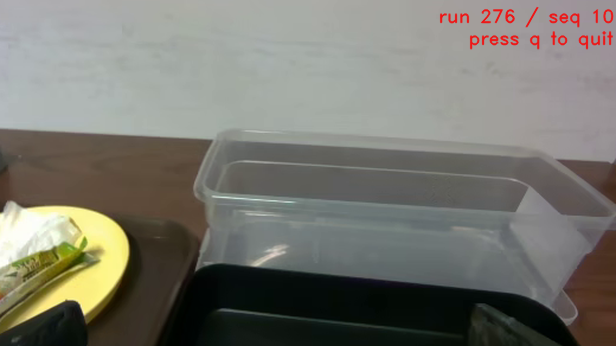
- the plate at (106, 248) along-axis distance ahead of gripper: 9.1 inches
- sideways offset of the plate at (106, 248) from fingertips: left: 6.0 inches
